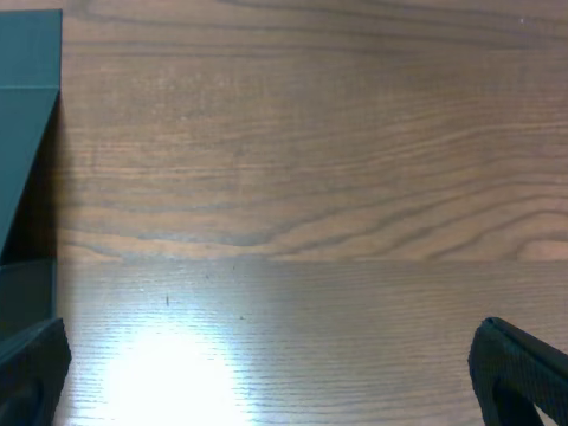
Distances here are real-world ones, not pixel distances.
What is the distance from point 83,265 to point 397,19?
37.8cm

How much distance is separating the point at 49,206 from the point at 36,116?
3.38 inches

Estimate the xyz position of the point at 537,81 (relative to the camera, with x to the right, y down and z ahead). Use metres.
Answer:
(0.230, -0.121, 0.370)

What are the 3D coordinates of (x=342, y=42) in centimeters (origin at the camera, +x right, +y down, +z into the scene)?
(5.4, -16.0, 36.5)

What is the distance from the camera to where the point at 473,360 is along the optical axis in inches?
3.78

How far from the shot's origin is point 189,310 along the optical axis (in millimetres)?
356

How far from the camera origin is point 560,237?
0.367 m

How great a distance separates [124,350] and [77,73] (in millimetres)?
273

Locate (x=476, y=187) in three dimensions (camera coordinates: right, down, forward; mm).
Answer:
(174, -23, 366)

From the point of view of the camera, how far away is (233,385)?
35.6 cm

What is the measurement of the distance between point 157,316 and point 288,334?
0.406 ft

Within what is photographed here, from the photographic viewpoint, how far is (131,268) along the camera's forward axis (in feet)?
1.164

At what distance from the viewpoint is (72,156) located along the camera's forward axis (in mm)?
355

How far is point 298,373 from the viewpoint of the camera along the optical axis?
1.173 ft

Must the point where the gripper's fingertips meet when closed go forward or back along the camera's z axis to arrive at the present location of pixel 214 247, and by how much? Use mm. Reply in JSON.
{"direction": "forward", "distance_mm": 263}

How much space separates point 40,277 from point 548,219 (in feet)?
1.525

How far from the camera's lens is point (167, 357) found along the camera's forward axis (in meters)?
0.354

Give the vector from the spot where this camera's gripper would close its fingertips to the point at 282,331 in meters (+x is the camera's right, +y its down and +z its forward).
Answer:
(0.007, 0.076, 0.263)

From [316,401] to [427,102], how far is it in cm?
29.5

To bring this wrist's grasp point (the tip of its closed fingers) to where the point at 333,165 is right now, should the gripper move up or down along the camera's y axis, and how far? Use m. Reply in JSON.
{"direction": "up", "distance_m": 0.079}

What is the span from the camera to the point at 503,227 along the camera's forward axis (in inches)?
14.40

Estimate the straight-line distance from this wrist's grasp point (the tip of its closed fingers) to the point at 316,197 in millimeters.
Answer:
274
